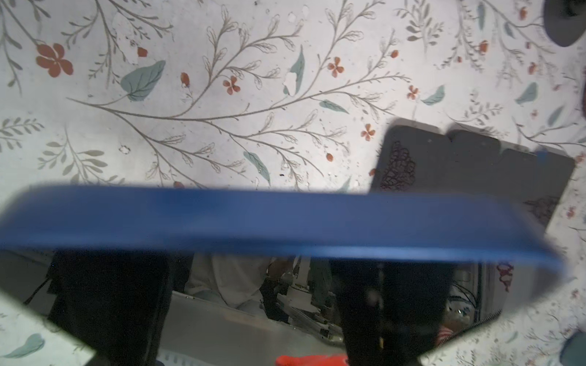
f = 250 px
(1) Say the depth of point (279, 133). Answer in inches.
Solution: 7.6
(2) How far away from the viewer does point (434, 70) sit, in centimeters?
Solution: 23.8
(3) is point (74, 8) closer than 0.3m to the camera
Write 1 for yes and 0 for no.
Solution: 1
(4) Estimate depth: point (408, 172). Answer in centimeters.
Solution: 24.6
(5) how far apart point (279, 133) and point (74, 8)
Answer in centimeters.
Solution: 14.7
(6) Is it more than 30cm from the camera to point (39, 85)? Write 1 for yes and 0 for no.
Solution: 0
